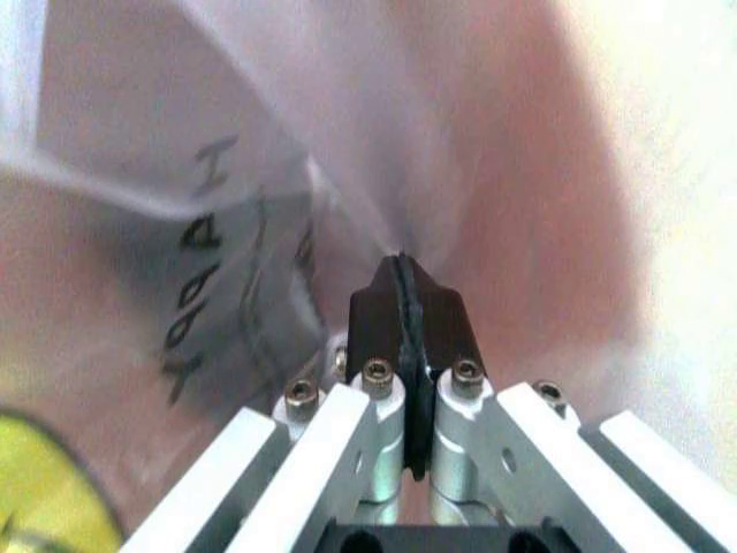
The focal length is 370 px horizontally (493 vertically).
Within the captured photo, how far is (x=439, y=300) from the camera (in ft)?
0.379

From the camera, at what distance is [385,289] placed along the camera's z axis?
0.120 m
